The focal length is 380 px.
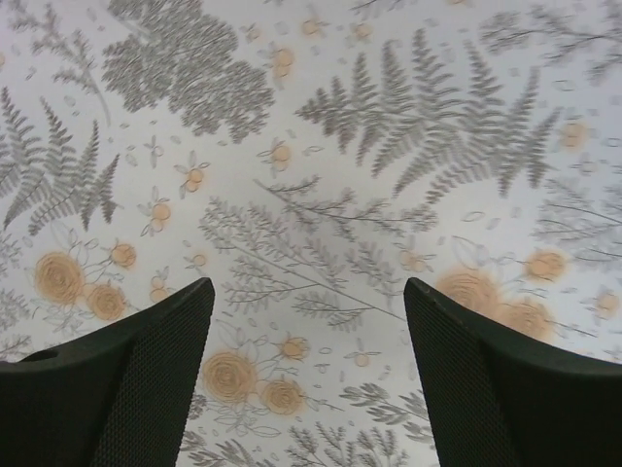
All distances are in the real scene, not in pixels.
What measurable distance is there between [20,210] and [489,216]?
0.33 metres

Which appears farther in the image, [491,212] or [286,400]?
[286,400]

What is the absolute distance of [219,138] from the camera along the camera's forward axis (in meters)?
0.25

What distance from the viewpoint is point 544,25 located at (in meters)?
0.22

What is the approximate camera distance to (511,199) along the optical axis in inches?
9.30

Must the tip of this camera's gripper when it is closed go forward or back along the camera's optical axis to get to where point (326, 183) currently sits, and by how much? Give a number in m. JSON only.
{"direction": "forward", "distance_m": 0.100}

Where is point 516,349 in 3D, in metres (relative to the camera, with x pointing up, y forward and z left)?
(-0.024, 0.080, -0.043)

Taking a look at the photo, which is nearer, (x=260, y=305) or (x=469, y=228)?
(x=469, y=228)

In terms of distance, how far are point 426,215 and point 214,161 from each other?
0.14m

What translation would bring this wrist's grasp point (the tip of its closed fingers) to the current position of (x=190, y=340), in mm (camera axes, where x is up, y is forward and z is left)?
(-14, -27, 38)

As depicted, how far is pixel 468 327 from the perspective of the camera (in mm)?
95

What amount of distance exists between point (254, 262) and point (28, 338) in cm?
19.3

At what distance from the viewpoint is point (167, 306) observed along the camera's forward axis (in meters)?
0.11

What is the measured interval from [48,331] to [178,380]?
0.799 ft

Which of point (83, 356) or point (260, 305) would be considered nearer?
point (83, 356)

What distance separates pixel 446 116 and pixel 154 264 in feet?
0.72

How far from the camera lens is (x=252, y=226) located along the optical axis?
259 millimetres

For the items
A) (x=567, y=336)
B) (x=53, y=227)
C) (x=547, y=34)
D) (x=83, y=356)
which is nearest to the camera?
(x=83, y=356)

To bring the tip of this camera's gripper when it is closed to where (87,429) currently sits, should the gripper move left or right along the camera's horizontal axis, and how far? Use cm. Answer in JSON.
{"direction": "left", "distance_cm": 3.9}

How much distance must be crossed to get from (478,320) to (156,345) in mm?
84

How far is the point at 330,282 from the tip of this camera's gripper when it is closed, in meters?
0.11

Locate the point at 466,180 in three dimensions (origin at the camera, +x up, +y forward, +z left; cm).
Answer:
(3.6, 23.8, -9.7)

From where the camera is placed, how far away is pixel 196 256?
0.876 ft

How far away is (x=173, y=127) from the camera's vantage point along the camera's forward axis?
25.6 centimetres

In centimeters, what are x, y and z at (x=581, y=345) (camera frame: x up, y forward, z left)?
(-6.9, 24.3, -17.4)

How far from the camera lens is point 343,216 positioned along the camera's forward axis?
25.1 cm

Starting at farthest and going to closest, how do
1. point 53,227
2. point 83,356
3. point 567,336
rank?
point 53,227
point 567,336
point 83,356
